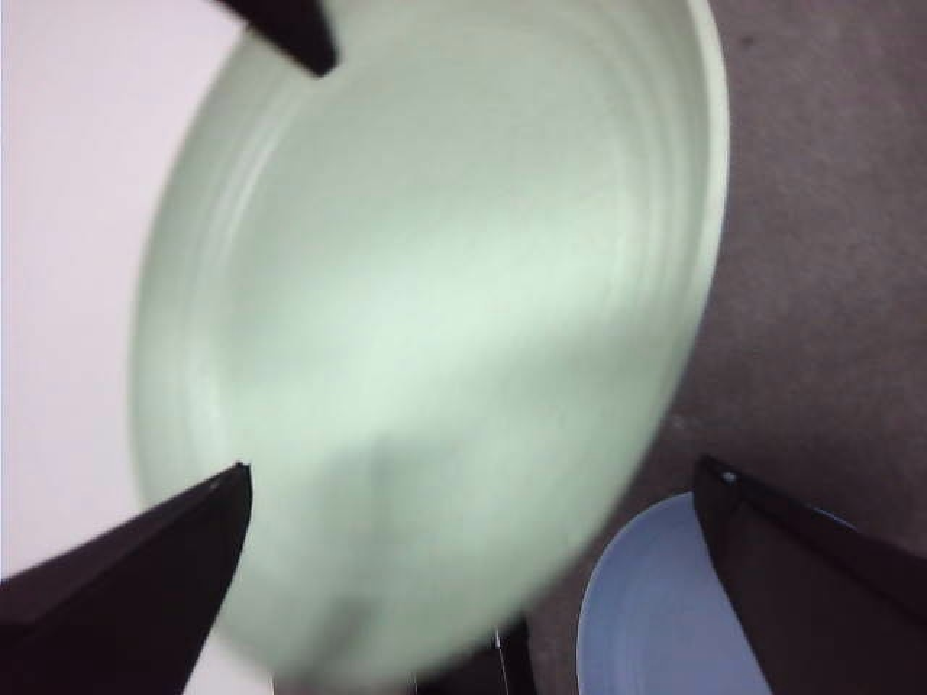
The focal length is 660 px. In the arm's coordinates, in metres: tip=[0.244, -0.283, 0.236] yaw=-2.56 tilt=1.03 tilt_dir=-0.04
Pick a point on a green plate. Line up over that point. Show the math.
Green plate: at (429, 264)
Going straight down, the gripper lands at: (597, 477)
Gap right in the image ≈ -0.069 m
Gap up in the image ≈ 0.068 m
Image right, in the arm's axes = (cos(yaw), sin(yaw)) = (cos(-2.56), sin(-2.56)) = (-0.836, -0.549)
Image up, in the arm's axes = (-sin(yaw), cos(yaw)) = (0.549, -0.836)
Move = gap right * image right + gap up * image up = -0.069 * (-0.836, -0.549) + 0.068 * (0.549, -0.836) = (0.095, -0.019) m
Target = tip + move = (0.244, -0.283) + (0.095, -0.019) = (0.339, -0.302) m
Distance to move = sqrt(0.095^2 + (-0.019)^2) = 0.097 m
Lined up already (within 0.02 m)? 0.097 >= 0.02, so no
